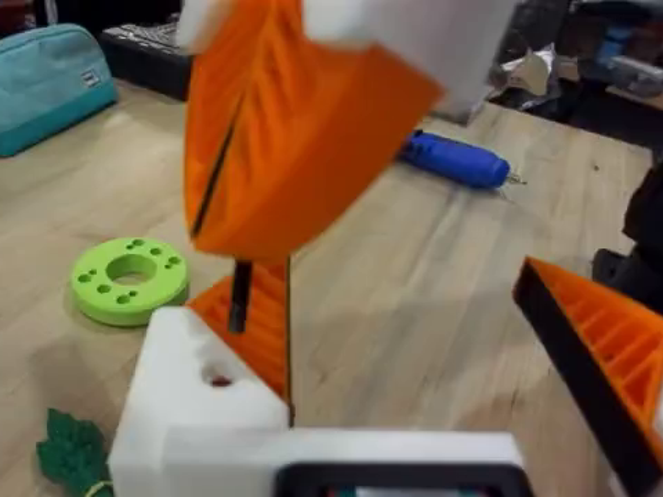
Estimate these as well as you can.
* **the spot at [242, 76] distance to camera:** 11.6cm
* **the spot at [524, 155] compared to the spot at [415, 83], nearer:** the spot at [415, 83]
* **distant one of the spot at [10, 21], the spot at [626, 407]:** the spot at [10, 21]
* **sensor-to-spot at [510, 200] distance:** 62.8cm
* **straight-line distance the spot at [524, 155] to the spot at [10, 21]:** 141.5cm
